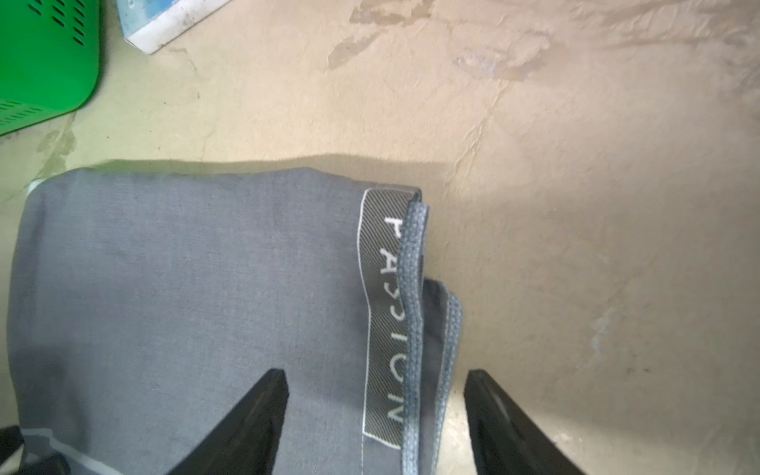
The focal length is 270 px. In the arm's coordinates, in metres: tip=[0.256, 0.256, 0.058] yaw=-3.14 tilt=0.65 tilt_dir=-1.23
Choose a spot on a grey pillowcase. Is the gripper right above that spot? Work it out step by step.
Grey pillowcase: at (183, 282)
Where the gripper would land: (393, 361)
Offset right in the image ≈ -0.121 m
Offset up in the image ≈ 0.032 m
Image right, in the arm's axes = (cos(yaw), sin(yaw)) = (cos(-3.14), sin(-3.14)) = (-1.000, -0.002)
Image up, in the arm's axes = (-sin(yaw), cos(yaw)) = (0.002, -1.000)
Move = offset right × image right + offset up × image up = -0.121 × (-1.000, -0.002) + 0.032 × (0.002, -1.000) = (0.121, -0.032) m
Target = tip + move = (0.256, 0.256) + (0.121, -0.032) = (0.377, 0.224) m
Distance to move = √(0.121² + (-0.032)²) = 0.125 m
Lined up (within 0.02 m)? 0.125 ≥ 0.02, so no
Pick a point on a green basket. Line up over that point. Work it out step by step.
Green basket: at (59, 22)
Where the gripper would land: (393, 361)
Offset right in the image ≈ -0.226 m
Offset up in the image ≈ 0.194 m
Image right, in the arm's axes = (cos(yaw), sin(yaw)) = (cos(-3.14), sin(-3.14)) = (-1.000, -0.002)
Image up, in the arm's axes = (-sin(yaw), cos(yaw)) = (0.002, -1.000)
Move = offset right × image right + offset up × image up = -0.226 × (-1.000, -0.002) + 0.194 × (0.002, -1.000) = (0.226, -0.194) m
Target = tip + move = (0.256, 0.256) + (0.226, -0.194) = (0.482, 0.062) m
Distance to move = √(0.226² + (-0.194)²) = 0.298 m
Already lined up (within 0.02 m)? 0.298 ≥ 0.02, so no
